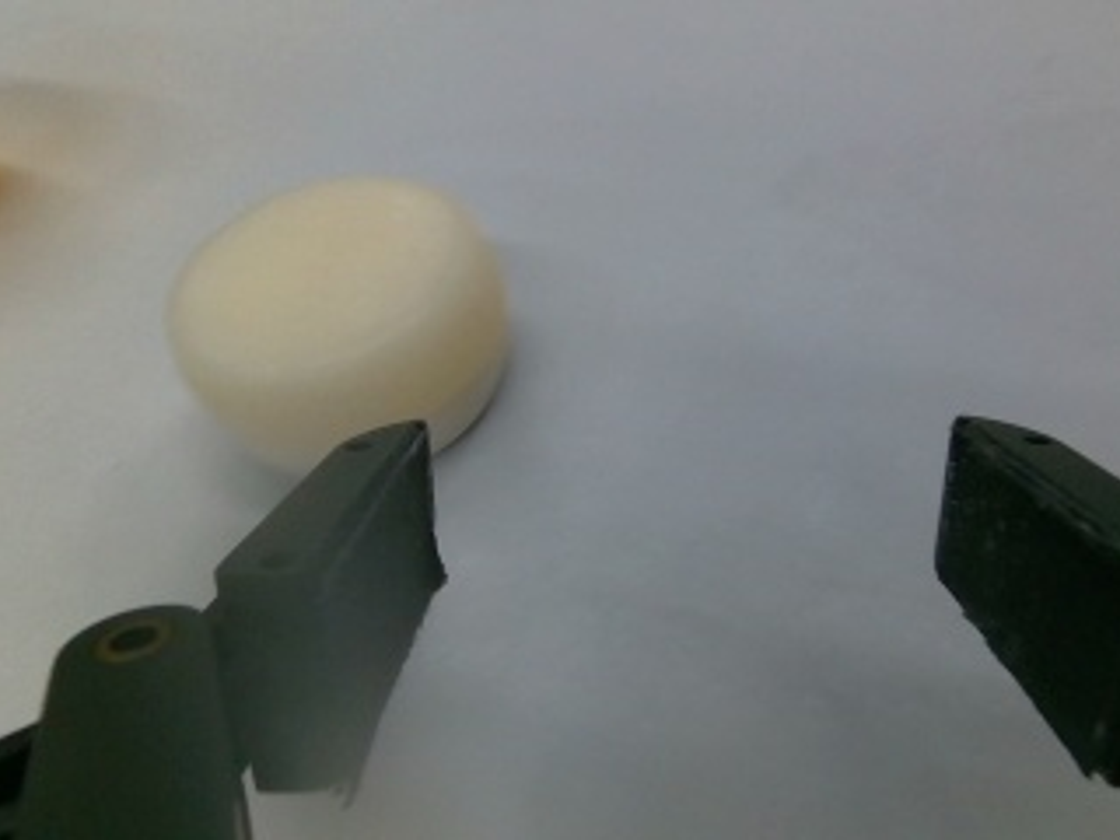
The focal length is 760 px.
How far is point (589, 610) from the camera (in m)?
0.144
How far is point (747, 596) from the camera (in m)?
0.143
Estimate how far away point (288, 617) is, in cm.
6.5
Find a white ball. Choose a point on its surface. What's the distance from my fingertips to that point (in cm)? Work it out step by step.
Where the fingertips would meet: at (681, 463), depth ~ 11.2 cm
White ball: at (337, 306), depth ~ 14.5 cm
Ahead = object depth - fingertip depth = 14.5 - 11.2 = 3.3 cm
Right of the fingertips ~ -6.3 cm
Down from the fingertips ~ -2.8 cm
Straight-line distance = sqrt(ahead**2 + right**2 + down**2) = sqrt(3.3**2 + (-6.3)**2 + (-2.8)**2) = 7.6 cm
